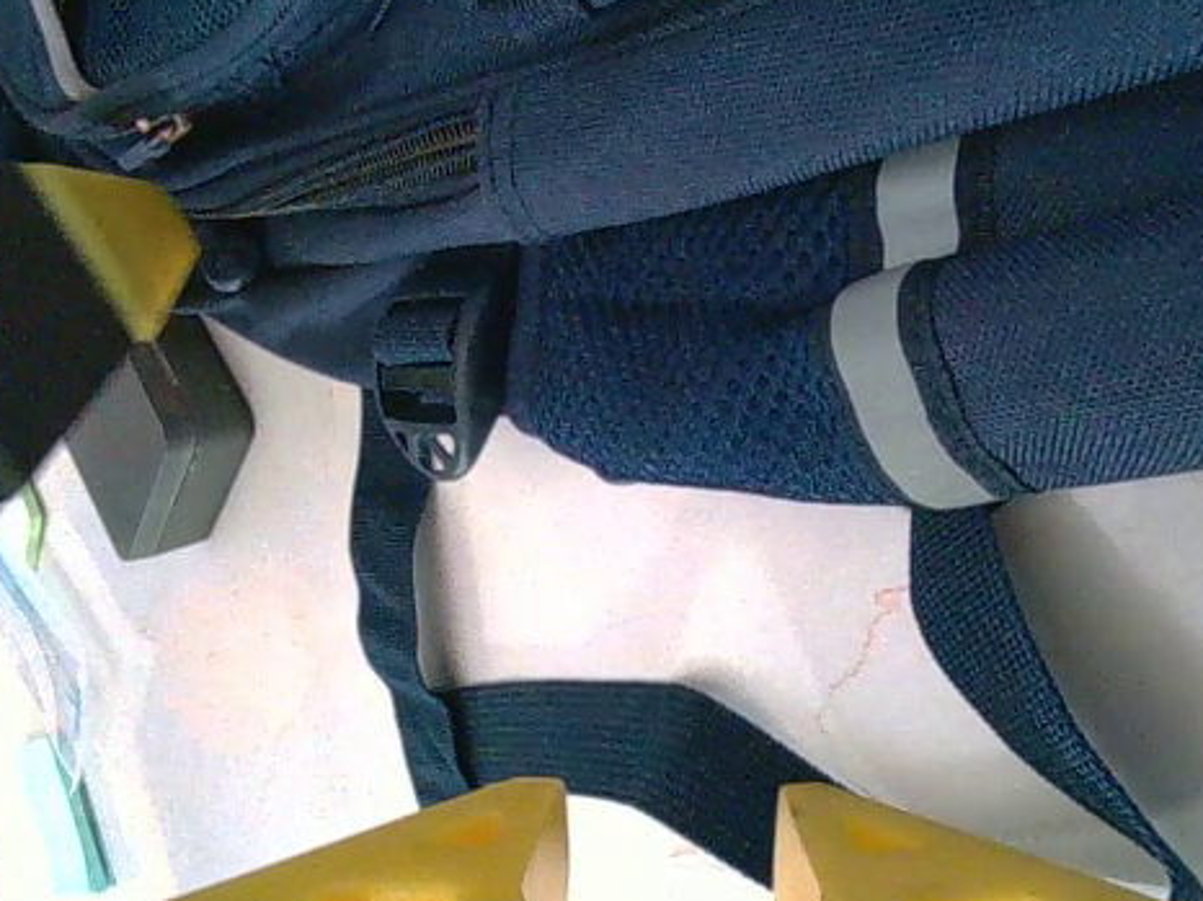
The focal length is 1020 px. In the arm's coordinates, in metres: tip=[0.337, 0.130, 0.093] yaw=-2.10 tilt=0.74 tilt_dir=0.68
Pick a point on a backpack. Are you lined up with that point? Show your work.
Backpack: pixel (935, 182)
Where the gripper would land if it went straight down: (975, 627)
Gap right in the image ~ -0.004 m
Gap up in the image ~ 0.060 m
Image right, in the arm's axes = (cos(yaw), sin(yaw)) = (cos(-2.10), sin(-2.10)) = (-0.505, -0.863)
Image up, in the arm's axes = (-sin(yaw), cos(yaw)) = (0.863, -0.505)
Move = gap right * image right + gap up * image up = -0.004 * (-0.505, -0.863) + 0.060 * (0.863, -0.505) = (0.054, -0.027) m
New position = tip + move = (0.337, 0.130) + (0.054, -0.027) = (0.391, 0.103) m
Distance to move = sqrt(0.054**2 + (-0.027)**2) = 0.060 m
Lined up (within 0.02 m)? 0.060 >= 0.02, so no
